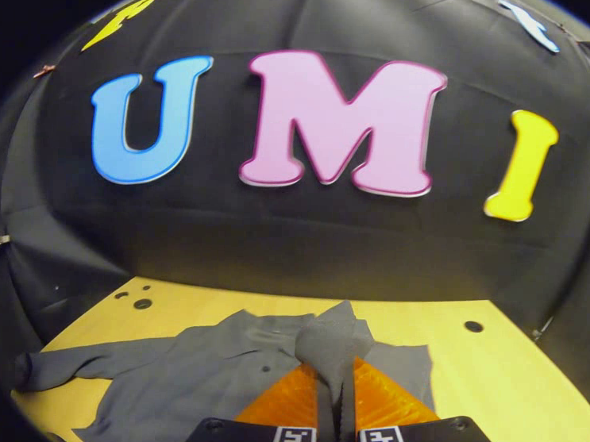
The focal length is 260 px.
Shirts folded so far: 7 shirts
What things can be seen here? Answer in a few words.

Garment, gripper, tabletop, dark backdrop, large letters

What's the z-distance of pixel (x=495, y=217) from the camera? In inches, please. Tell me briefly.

Approximately 17.7 inches.

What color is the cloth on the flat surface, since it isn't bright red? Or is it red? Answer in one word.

Gray

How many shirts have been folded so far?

So far, 7 shirts have been folded.

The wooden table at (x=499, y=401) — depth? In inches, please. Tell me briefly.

Its depth is about 8.0 inches.

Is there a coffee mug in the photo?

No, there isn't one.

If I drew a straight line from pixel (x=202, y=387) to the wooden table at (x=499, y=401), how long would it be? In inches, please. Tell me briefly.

Looks like 19.2 inches.

